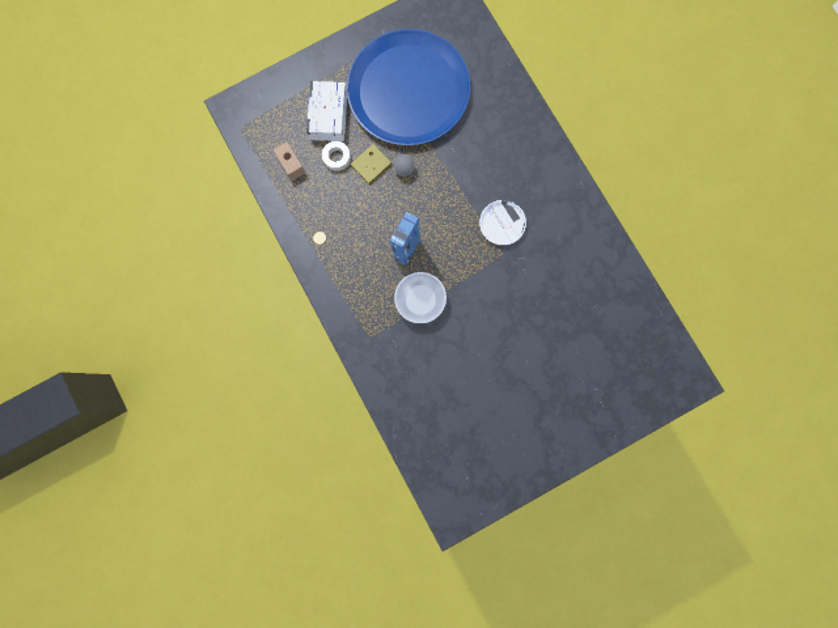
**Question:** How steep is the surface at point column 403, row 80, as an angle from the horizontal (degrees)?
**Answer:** 0

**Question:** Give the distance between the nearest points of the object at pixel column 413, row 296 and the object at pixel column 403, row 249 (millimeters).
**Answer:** 26

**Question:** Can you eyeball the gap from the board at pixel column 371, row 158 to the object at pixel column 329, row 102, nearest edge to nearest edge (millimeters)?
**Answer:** 48

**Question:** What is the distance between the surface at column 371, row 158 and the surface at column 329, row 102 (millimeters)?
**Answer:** 137

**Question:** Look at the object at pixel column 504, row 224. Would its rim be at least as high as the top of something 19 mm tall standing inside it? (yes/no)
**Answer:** no

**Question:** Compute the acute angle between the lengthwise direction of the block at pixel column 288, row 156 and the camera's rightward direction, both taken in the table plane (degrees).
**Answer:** 59

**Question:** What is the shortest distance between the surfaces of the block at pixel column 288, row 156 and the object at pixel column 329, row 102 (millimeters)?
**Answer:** 43

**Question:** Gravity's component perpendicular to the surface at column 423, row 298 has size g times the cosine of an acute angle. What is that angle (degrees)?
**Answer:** 0

